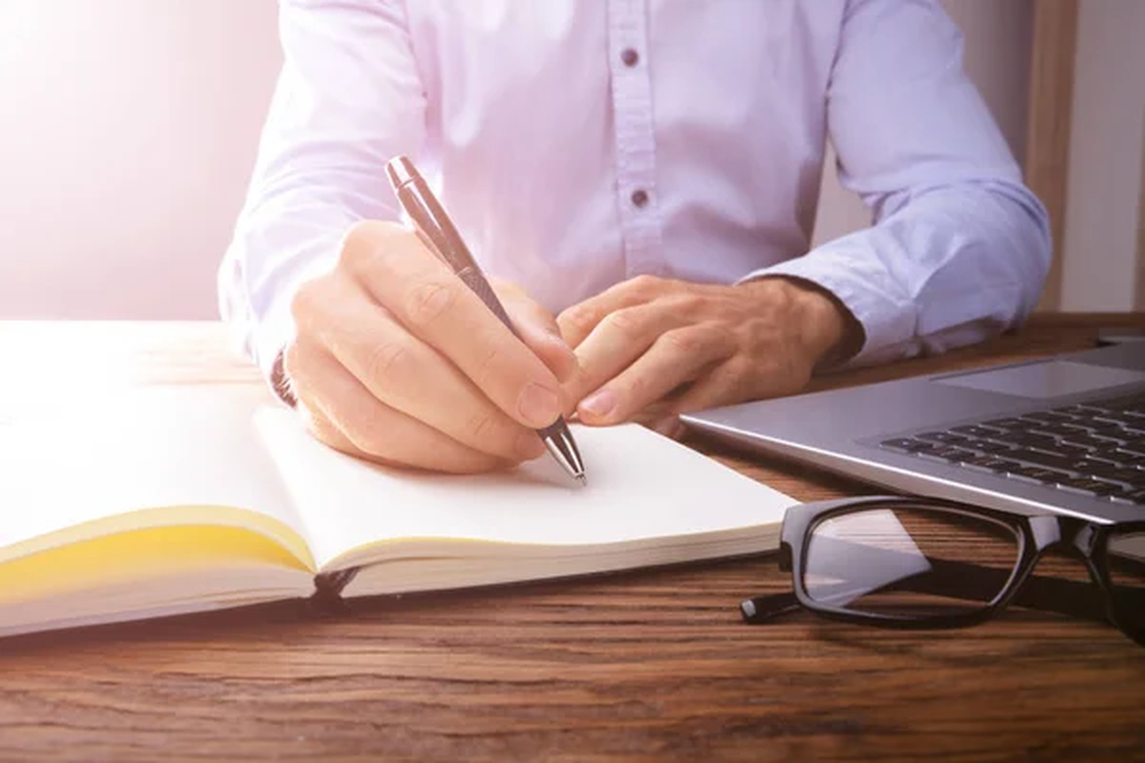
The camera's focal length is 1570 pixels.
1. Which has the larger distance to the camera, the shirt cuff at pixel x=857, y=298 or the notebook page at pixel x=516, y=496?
The shirt cuff is further.
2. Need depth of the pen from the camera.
Approximately 478 mm.
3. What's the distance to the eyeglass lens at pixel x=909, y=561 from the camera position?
383 mm, roughly.
